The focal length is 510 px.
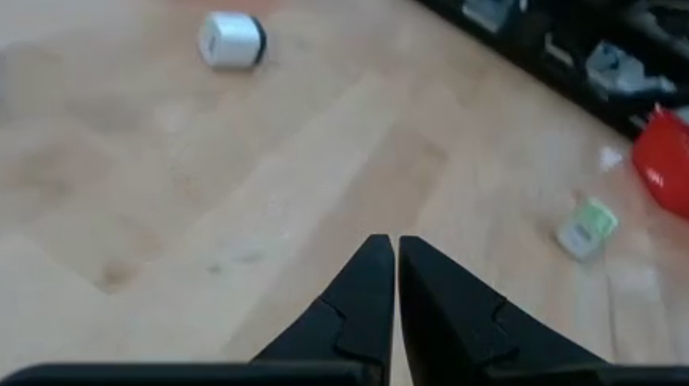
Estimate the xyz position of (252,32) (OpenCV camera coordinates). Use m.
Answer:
(-0.060, -0.105, 0.329)

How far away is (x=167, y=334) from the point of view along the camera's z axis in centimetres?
19.8

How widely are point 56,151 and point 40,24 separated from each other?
104mm

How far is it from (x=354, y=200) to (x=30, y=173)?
163mm

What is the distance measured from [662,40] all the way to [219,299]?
926 mm

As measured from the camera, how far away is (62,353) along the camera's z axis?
6.96 inches

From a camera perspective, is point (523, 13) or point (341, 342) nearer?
point (341, 342)

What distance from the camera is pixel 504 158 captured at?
422mm

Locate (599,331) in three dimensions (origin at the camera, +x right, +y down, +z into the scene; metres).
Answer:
(0.156, 0.085, 0.317)

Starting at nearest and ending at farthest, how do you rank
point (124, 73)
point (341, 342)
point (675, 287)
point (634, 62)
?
point (341, 342) < point (124, 73) < point (675, 287) < point (634, 62)

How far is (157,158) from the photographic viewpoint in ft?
0.842

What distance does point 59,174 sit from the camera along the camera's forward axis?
0.225m

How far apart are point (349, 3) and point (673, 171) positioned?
0.358 m

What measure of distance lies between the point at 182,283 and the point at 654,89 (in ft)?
1.909

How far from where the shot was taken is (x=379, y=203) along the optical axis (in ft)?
1.016

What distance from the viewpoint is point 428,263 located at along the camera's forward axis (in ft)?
0.298

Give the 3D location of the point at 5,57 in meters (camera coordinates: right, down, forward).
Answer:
(-0.174, -0.070, 0.259)

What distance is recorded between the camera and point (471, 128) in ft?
1.424

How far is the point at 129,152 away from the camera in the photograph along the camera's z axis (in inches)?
9.91

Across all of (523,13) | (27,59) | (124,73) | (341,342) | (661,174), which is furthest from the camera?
(523,13)

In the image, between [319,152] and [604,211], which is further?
[604,211]

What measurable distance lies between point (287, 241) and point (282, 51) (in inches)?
7.40

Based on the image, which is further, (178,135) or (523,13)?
(523,13)
